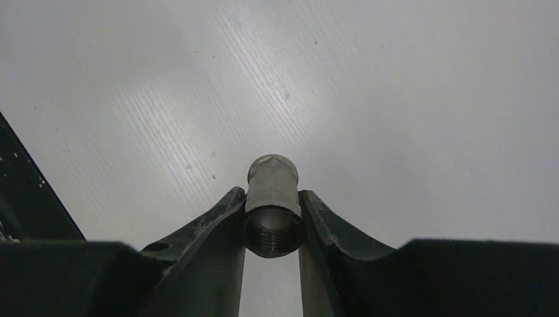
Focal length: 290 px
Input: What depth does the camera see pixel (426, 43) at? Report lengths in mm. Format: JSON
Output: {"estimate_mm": 291}
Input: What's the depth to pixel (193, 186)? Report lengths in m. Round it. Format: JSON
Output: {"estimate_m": 0.29}
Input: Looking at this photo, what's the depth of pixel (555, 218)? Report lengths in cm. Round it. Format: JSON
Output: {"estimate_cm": 31}
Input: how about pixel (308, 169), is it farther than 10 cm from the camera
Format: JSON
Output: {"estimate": true}
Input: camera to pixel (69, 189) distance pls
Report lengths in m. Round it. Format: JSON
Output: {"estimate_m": 0.28}
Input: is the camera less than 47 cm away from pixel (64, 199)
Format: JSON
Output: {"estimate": true}
